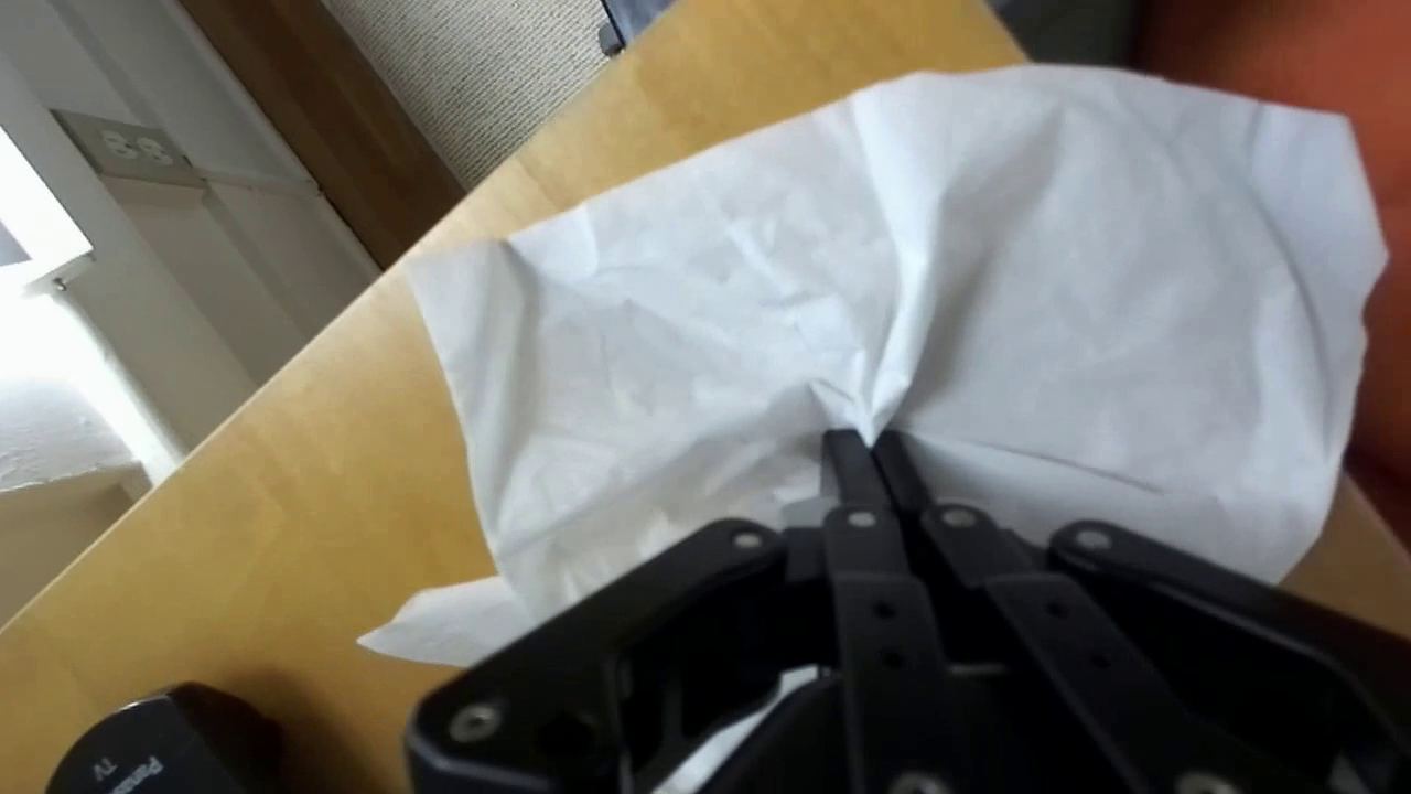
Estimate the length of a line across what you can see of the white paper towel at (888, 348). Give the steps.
Real size ~ 17.1 cm
Endpoints: (452, 394), (1365, 299)
Apparent size = sqrt((1365 - 452)**2 + (394 - 299)**2) = 918 px
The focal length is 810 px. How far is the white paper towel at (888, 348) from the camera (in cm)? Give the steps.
Depth = focal length * real size / apparent size = 810 * 17.1 / 918 = 15.1 cm
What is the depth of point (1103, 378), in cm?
14.9
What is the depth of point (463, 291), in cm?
16.6
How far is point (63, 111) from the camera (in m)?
0.699
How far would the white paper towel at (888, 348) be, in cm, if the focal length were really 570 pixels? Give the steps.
Depth = focal length * real size / apparent size = 570 * 17.1 / 918 = 10.6 cm
